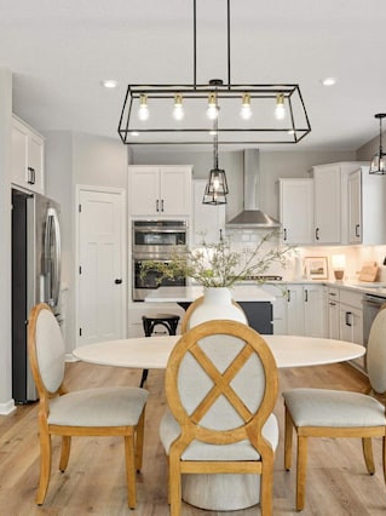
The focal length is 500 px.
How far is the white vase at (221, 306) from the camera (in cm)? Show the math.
Edges: (188, 321), (247, 321)
Physical size: about 29.8 cm
Size in pixels = 247 - 188 = 59 px
Depth = focal length * physical size / size in pixels = 500 * 29.8 / 59 = 252.5 cm
